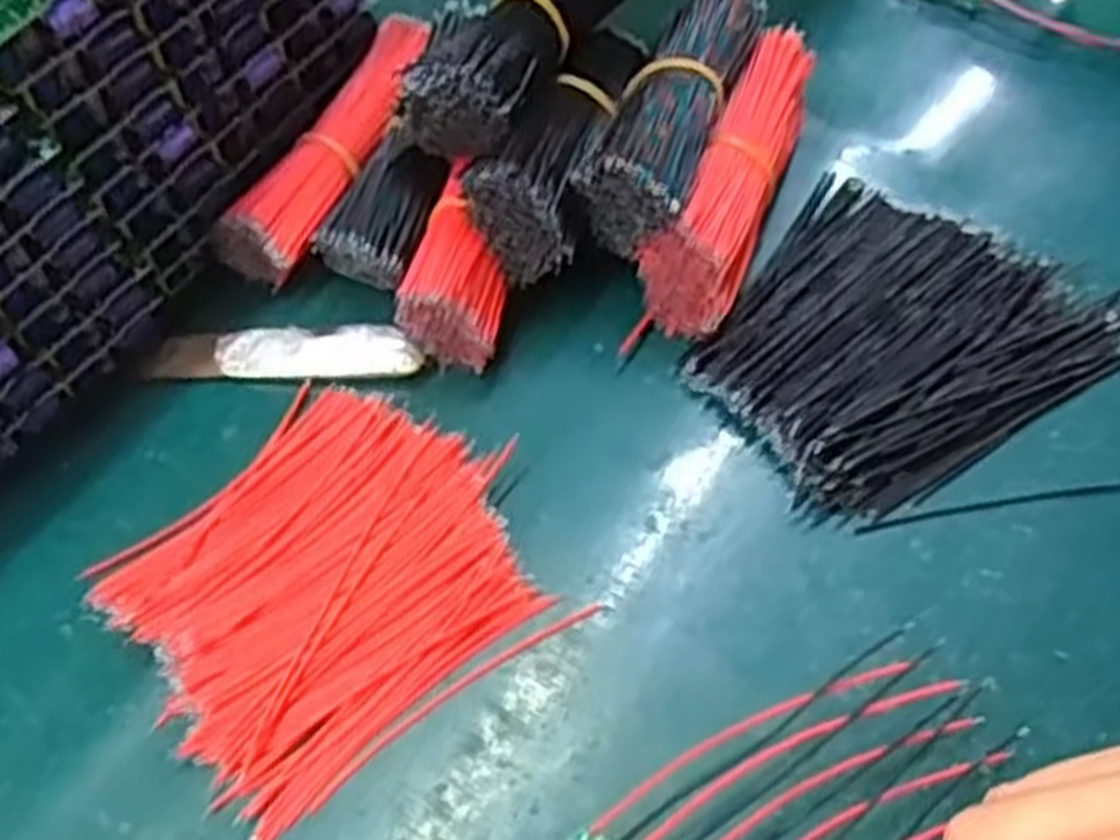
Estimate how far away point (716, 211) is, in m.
0.355
